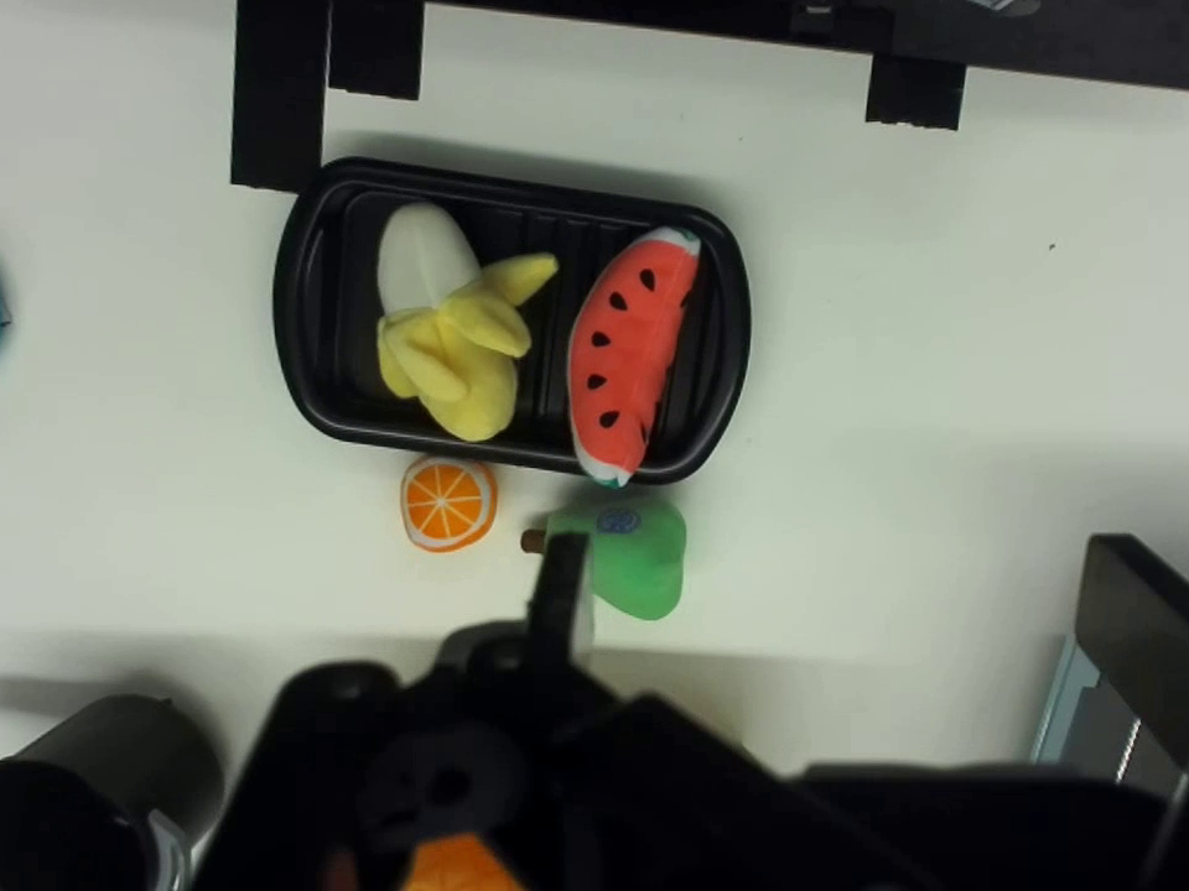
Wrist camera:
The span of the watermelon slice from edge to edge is 6 cm.
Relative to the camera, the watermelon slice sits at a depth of 47 cm.
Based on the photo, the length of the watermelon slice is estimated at 13 cm.
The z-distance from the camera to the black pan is 52 cm.
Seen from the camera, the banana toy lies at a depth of 47 cm.
